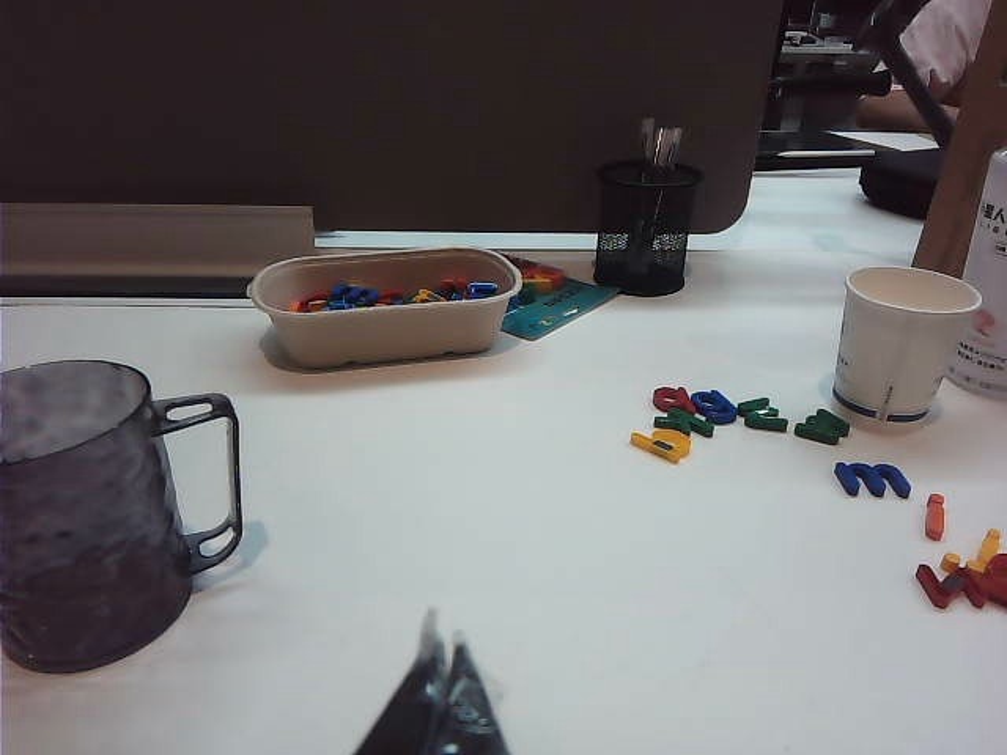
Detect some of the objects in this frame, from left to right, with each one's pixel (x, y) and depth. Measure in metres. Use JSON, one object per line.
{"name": "dark translucent plastic mug", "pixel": [96, 560], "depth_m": 0.258}
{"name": "beige plastic tray", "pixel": [334, 338], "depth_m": 0.476}
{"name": "black monitor", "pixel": [455, 115], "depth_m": 0.655}
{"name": "black mesh pen holder", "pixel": [645, 214], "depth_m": 0.598}
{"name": "white paper cup", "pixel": [900, 331], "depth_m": 0.395}
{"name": "colorful plastic letter", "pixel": [935, 502], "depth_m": 0.366}

